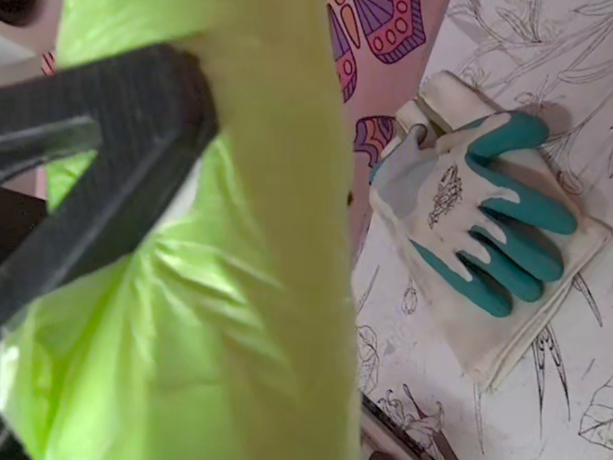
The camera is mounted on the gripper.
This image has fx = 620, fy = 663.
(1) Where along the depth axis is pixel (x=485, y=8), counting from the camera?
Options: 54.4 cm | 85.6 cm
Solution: 54.4 cm
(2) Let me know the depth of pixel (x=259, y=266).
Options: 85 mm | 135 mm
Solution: 85 mm
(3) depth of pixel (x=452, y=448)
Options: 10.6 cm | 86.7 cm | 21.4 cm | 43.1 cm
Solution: 43.1 cm
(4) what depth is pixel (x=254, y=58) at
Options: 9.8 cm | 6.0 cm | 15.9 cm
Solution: 9.8 cm
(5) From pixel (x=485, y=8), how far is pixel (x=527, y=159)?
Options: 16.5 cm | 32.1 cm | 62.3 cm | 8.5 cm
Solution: 16.5 cm
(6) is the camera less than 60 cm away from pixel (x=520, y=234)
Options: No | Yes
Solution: Yes
